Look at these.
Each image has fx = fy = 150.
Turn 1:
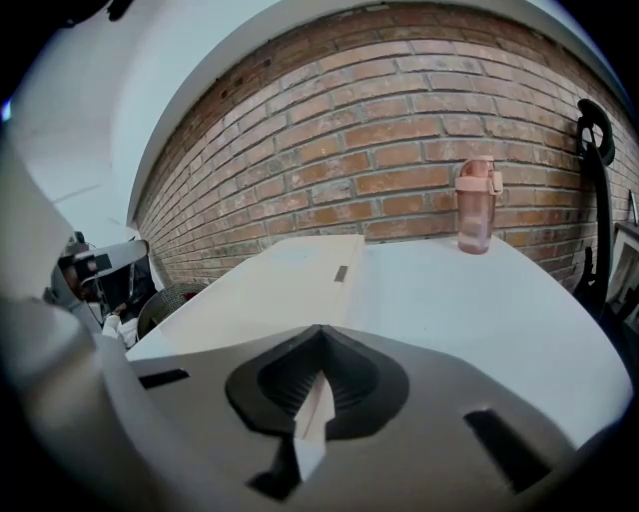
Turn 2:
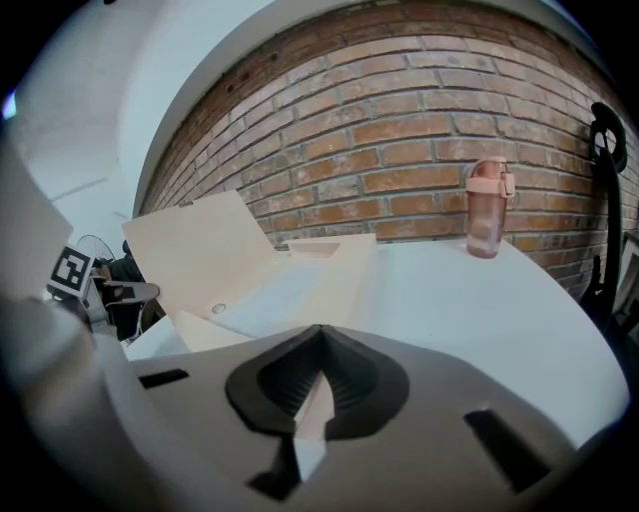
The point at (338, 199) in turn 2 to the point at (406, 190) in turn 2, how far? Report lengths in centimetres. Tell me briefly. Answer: I get 16.8 centimeters.
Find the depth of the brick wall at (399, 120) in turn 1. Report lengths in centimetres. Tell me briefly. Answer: It's 25.3 centimeters away.
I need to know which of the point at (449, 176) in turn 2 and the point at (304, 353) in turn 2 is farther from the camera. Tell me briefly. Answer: The point at (449, 176) in turn 2, I'd say.
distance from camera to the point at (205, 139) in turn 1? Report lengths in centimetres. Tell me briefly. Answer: Roughly 41.5 centimeters from the viewpoint.
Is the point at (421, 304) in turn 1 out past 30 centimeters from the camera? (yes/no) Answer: No.
